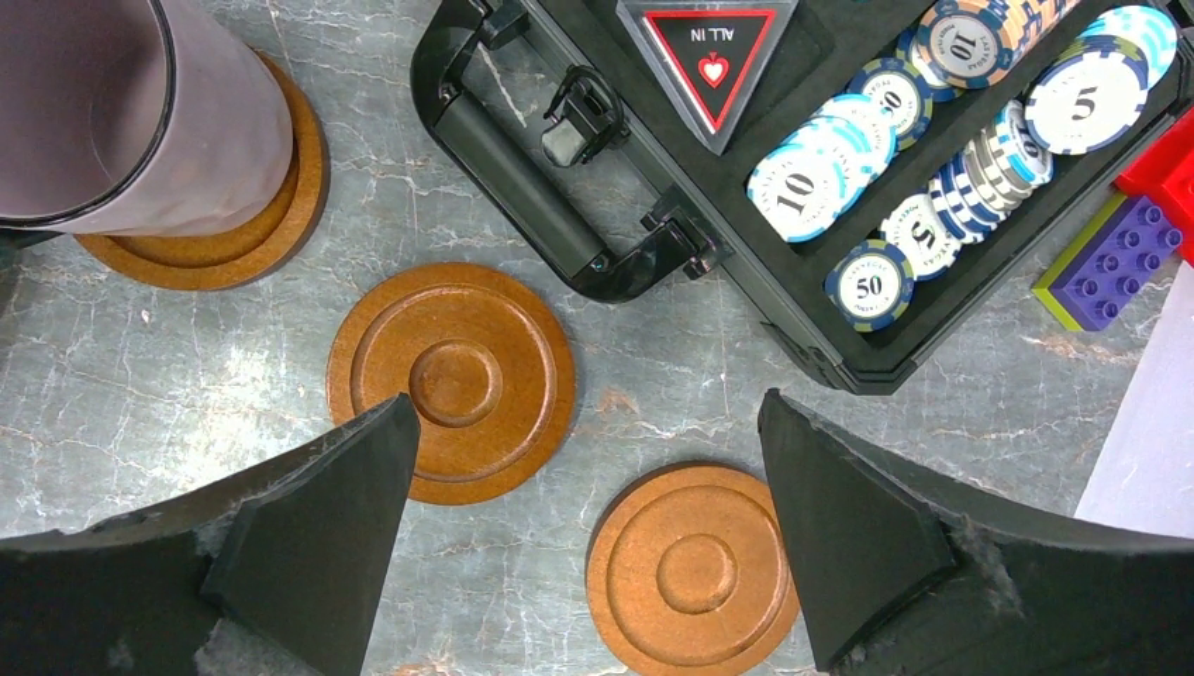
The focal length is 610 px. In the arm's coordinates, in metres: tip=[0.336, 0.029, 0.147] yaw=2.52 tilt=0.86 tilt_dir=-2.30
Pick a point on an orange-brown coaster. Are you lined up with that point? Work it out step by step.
Orange-brown coaster: pixel (449, 337)
Going straight down, the gripper lands at: (555, 367)
Error right in the picture ≈ -0.047 m
Error up in the picture ≈ 0.014 m
Picture right, in the arm's axes = (cos(yaw), sin(yaw)) = (cos(2.52), sin(2.52)) = (-0.813, 0.582)
Picture up, in the arm's axes = (-sin(yaw), cos(yaw)) = (-0.582, -0.813)
Move = error right × picture right + error up × picture up = -0.047 × (-0.813, 0.582) + 0.014 × (-0.582, -0.813) = (0.030, -0.039) m
Goal = tip + move = (0.336, 0.029) + (0.030, -0.039) = (0.366, -0.010) m
Length of the move = √(0.030² + (-0.039)²) = 0.049 m
Lined up (within 0.02 m)? 0.049 ≥ 0.02, so no
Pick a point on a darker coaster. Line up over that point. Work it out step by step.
Darker coaster: pixel (213, 261)
Going straight down, the gripper lands at: (555, 367)
Error right in the picture ≈ -0.145 m
Error up in the picture ≈ 0.046 m
Picture right, in the arm's axes = (cos(yaw), sin(yaw)) = (cos(2.52), sin(2.52)) = (-0.813, 0.582)
Picture up, in the arm's axes = (-sin(yaw), cos(yaw)) = (-0.582, -0.813)
Move = error right × picture right + error up × picture up = -0.145 × (-0.813, 0.582) + 0.046 × (-0.582, -0.813) = (0.091, -0.122) m
Goal = tip + move = (0.336, 0.029) + (0.091, -0.122) = (0.427, -0.093) m
Length of the move = √(0.091² + (-0.122)²) = 0.152 m
Lined up before moving (within 0.02 m)? 0.152 ≥ 0.02, so no
